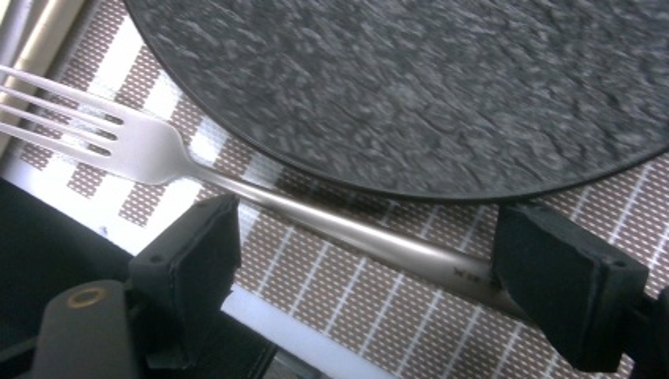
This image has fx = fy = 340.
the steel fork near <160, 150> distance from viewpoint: 11.9 cm
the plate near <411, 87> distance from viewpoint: 10.3 cm
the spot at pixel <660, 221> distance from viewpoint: 11.1 cm
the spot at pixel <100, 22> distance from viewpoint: 12.6 cm
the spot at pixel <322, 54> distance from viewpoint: 10.6 cm
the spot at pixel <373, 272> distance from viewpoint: 11.6 cm
